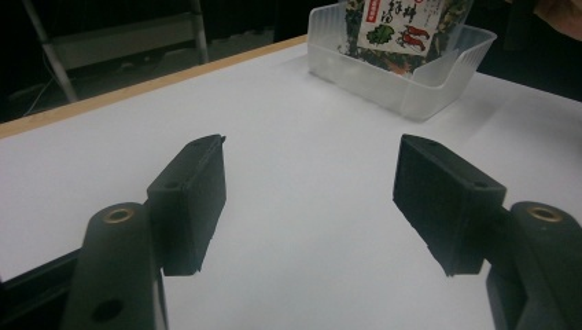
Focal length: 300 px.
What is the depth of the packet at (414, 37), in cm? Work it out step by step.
Real size: about 14.1 cm
Opposite edges: (347, 37), (453, 37)
Size in pixels = 453 - 347 = 106 px
Depth = focal length * real size / size in pixels = 300 * 14.1 / 106 = 39.9 cm
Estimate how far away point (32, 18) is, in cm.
120.4
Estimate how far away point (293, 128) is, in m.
0.369
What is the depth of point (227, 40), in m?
2.441
